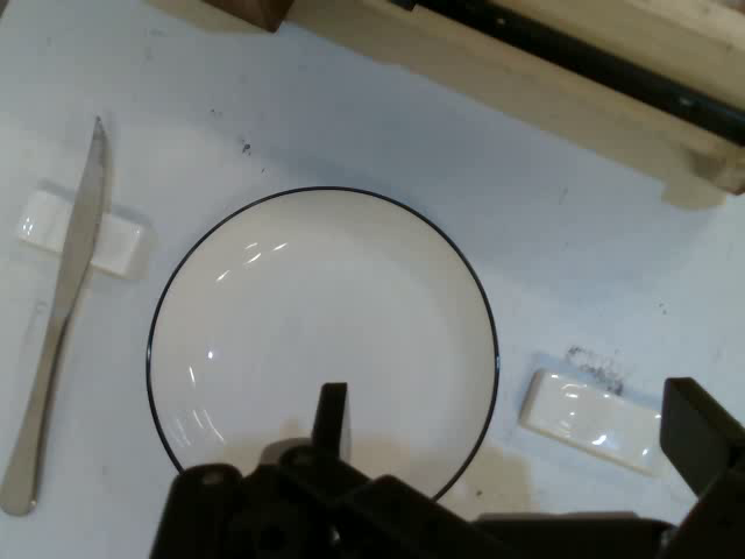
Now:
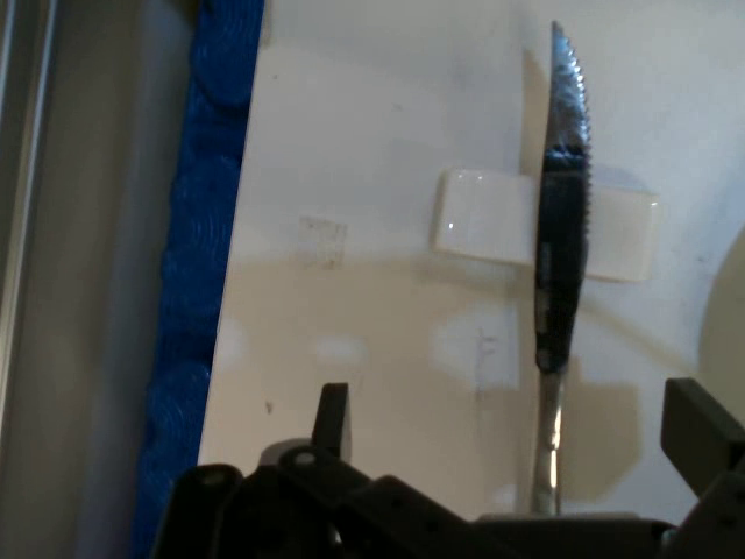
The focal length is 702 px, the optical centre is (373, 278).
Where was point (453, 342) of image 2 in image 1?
[19, 302]
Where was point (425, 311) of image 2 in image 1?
[7, 280]
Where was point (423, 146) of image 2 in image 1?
[31, 181]
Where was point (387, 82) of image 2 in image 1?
[20, 141]
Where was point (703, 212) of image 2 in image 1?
[174, 243]
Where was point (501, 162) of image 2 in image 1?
[72, 197]
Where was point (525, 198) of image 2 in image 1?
[67, 215]
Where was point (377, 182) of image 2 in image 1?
[0, 197]
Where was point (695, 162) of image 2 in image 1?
[176, 214]
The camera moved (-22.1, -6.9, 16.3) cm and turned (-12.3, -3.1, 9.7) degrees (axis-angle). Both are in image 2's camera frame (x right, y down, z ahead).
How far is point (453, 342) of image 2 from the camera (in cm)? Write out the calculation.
Same point in image 1: (19, 302)
Lens distortion: small
With the camera's turn undone = (19, 302) rotated by (12.3, 3.1, -9.7) degrees = (59, 208)
Disparity in x = 59 − 453 = -394 px
Pixels from centre = 59 − 373 = -314 px
Depth = (focal length × move right − pixels from centre × move ahead) / disparity = (702 × (-22.1) − (-314) × 16.3) / (-394) = (-15514.2 − (-5118.2)) / (-394) = -10396 / (-394) = 26.4 cm
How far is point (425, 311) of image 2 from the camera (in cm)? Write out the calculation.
Same point in image 1: (7, 280)
Lens distortion: small
With the camera's turn undone = (7, 280) rotated by (12.3, 3.1, -9.7) degrees = (42, 188)
Disparity in x = 42 − 425 = -383 px
Pixels from centre = 42 − 373 = -331 px
Depth = (focal length × move right − pixels from centre × move ahead) / disparity = (702 × (-22.1) − (-331) × 16.3) / (-383) = (-15514.2 − (-5395.3)) / (-383) = -10118.9 / (-383) = 26.4 cm
